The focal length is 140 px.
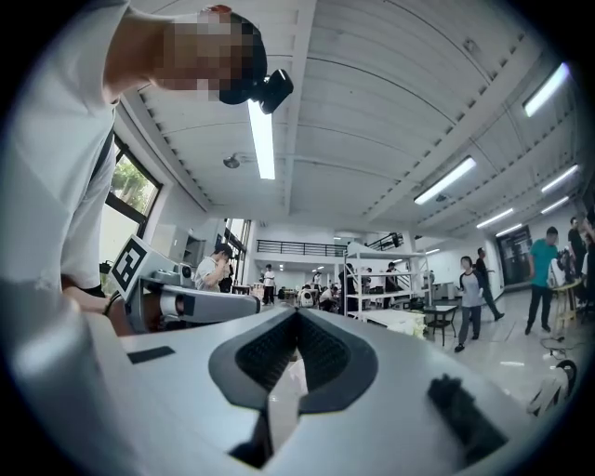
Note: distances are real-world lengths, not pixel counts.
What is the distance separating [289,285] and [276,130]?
5014 mm

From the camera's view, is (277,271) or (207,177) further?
(277,271)

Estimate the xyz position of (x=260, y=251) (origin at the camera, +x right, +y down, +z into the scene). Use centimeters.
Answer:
(-141.8, 50.6, 523.1)

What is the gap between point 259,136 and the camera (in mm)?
1196

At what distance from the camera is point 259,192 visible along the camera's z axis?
9.035 ft

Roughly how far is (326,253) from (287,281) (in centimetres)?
188.2

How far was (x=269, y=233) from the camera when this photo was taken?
541.0cm

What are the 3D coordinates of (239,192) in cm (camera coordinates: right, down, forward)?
(-123.3, -95.7, 275.2)

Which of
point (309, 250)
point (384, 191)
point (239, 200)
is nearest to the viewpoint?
point (384, 191)

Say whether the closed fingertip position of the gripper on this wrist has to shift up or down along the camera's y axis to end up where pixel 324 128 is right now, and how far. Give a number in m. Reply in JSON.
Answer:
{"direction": "up", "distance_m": 1.382}

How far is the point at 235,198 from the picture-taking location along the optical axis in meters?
2.945

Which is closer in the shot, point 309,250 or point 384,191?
point 384,191

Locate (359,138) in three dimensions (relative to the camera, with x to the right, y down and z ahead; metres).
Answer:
(0.793, -1.284, 1.505)

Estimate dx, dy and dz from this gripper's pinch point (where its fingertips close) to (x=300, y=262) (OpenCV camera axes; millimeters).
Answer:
(113, 868, 5114)

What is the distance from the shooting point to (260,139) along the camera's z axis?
1.236 m

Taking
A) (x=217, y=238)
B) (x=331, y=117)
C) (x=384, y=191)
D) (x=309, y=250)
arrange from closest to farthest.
1. (x=331, y=117)
2. (x=384, y=191)
3. (x=217, y=238)
4. (x=309, y=250)

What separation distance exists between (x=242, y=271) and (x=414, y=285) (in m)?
5.687

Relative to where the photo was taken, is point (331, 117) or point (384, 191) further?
point (384, 191)

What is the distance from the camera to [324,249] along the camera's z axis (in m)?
5.384

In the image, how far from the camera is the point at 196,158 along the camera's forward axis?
5.941 ft

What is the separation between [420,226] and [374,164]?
327.6 centimetres

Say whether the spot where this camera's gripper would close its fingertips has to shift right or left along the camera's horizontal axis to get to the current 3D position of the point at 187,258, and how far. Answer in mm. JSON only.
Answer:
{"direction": "left", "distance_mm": 1941}

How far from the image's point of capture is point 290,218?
3.220 meters

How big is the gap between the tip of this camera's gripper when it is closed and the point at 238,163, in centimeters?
188.0

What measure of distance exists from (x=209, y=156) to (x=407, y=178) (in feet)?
10.677

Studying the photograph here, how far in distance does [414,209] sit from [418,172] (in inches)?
64.72

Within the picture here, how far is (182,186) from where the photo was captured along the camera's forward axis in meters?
2.138
